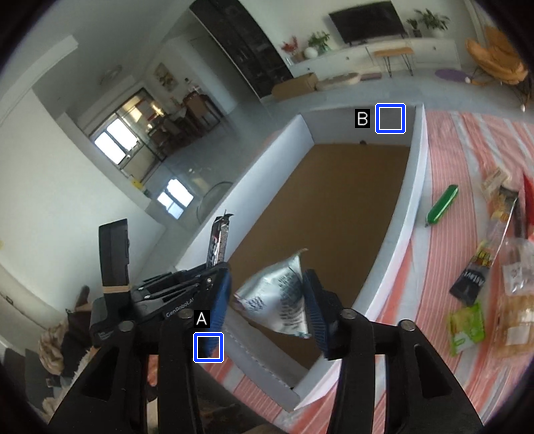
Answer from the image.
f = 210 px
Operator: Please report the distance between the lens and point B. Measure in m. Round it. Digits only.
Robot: 0.29
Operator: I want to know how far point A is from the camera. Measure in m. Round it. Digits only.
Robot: 0.06
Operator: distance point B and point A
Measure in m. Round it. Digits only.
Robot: 0.42
